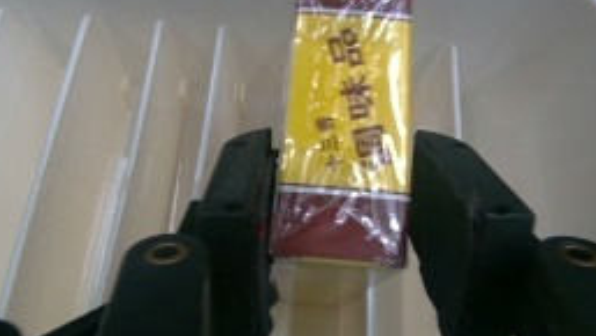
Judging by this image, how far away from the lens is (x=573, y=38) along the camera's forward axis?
0.15 meters

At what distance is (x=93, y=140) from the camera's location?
179 mm

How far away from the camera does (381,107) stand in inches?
3.53

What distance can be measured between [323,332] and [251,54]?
4.28 inches

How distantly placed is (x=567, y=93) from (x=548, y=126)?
14 mm

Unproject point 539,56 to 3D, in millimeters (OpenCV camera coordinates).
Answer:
(82, -38, 169)

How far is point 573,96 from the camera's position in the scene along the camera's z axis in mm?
155

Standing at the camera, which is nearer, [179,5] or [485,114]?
[179,5]

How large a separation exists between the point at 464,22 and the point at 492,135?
0.179 feet

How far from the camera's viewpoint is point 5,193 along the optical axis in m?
0.17

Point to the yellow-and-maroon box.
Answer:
(346, 140)

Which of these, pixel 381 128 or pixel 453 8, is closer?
pixel 381 128

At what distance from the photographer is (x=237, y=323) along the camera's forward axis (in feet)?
0.26

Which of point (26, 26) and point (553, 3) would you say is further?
point (26, 26)

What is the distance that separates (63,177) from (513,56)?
0.16 metres

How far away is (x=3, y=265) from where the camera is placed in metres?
0.17

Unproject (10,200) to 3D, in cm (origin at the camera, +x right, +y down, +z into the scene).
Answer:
(-9.9, 1.1, 17.3)

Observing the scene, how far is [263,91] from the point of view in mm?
207
